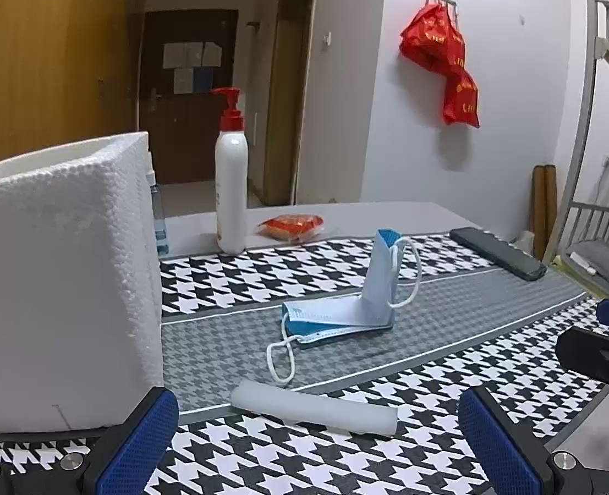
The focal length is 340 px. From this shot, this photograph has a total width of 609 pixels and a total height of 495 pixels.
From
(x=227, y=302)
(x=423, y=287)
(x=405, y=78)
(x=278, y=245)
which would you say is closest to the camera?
(x=227, y=302)

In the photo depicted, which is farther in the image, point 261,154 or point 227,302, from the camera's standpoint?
point 261,154

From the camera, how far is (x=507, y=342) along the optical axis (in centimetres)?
28.0

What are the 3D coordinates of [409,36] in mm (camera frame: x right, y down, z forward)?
(422, -902, 1176)

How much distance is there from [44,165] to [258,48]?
11.031ft

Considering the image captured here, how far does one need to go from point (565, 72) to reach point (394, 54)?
1.55 metres

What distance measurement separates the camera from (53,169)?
0.11 meters

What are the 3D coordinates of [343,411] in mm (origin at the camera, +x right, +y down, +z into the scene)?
(24, 103, 195)

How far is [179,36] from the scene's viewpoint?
9.895 ft

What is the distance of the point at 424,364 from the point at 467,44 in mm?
1740

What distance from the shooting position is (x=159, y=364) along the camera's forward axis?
20.4cm

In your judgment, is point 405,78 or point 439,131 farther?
point 439,131

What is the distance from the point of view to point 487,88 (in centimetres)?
149.6

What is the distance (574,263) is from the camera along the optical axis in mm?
1171

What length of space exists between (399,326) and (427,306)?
2.14 inches

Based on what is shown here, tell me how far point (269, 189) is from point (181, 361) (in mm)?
2837

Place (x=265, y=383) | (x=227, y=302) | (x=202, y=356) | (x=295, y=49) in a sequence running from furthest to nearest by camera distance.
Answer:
(x=295, y=49) → (x=227, y=302) → (x=202, y=356) → (x=265, y=383)

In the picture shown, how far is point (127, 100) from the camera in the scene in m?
2.58

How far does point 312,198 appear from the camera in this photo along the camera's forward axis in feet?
6.76

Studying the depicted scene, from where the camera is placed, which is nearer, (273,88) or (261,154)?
(273,88)

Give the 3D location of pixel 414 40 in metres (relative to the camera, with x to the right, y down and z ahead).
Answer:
(0.443, -0.887, 1.179)

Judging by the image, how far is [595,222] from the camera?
1.39m

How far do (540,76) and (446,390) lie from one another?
90.71 inches
